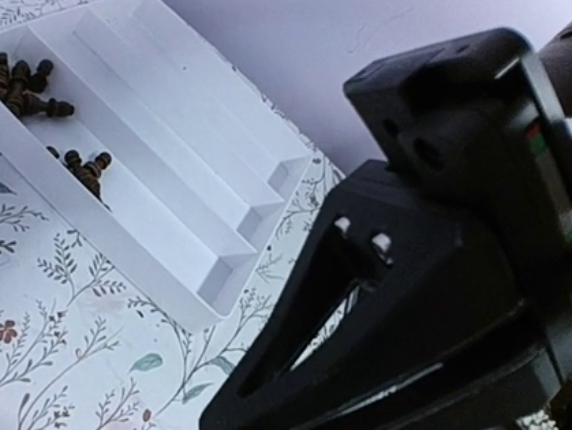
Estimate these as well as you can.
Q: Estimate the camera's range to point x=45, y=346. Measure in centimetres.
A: It's 23.6 centimetres away.
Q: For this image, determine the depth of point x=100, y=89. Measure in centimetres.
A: About 37.2 centimetres from the camera.
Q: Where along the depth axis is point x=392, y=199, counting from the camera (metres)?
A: Looks like 0.105 metres.
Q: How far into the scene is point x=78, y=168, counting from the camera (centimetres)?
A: Roughly 30.4 centimetres from the viewpoint.
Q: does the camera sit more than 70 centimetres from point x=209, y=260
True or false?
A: False
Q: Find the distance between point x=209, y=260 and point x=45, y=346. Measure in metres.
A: About 0.153 metres, straight-line.
